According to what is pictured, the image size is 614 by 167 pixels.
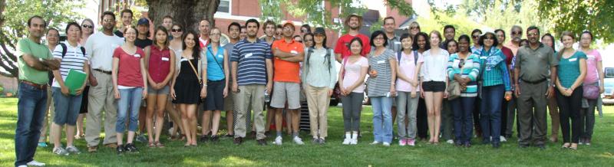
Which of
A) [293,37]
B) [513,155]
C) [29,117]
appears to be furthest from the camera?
[293,37]

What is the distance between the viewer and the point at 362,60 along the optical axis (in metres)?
8.32

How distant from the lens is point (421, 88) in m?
8.35

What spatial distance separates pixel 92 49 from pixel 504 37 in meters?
5.86

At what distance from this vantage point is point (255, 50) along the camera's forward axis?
8141mm

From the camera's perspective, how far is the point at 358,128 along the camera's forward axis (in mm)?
8523

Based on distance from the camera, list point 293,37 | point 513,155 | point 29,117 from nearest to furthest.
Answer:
point 29,117
point 513,155
point 293,37

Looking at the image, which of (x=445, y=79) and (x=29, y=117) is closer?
(x=29, y=117)

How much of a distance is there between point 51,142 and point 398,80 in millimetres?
4714

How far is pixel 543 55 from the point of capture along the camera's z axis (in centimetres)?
796

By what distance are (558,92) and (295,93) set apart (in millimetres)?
3574

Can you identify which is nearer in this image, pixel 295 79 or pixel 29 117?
pixel 29 117

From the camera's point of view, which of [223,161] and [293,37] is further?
[293,37]

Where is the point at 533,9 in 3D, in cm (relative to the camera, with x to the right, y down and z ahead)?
(838, -275, 2217)

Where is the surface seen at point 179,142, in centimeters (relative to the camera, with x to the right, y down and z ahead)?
(-177, 82, 834)

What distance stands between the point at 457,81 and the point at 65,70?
16.4 feet

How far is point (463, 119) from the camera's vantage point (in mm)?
8273

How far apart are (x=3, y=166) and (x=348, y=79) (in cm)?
439

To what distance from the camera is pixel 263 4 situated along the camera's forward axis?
20.5 meters

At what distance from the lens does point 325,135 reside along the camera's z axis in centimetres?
841

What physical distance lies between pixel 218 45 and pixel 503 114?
4.40 m

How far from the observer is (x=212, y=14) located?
1017 cm

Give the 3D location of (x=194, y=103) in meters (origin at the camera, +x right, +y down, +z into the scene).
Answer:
(-1.49, 0.26, 7.93)
